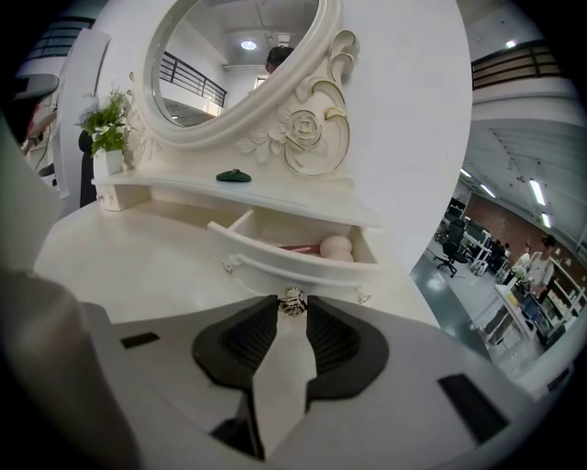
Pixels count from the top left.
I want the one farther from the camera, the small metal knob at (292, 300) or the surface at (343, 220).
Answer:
The surface at (343, 220), it's more distant.
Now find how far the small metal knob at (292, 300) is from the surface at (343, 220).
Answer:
Roughly 9.8 cm.
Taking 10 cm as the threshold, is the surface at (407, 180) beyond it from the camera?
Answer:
yes
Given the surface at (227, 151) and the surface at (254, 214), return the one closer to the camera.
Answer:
The surface at (254, 214) is nearer.
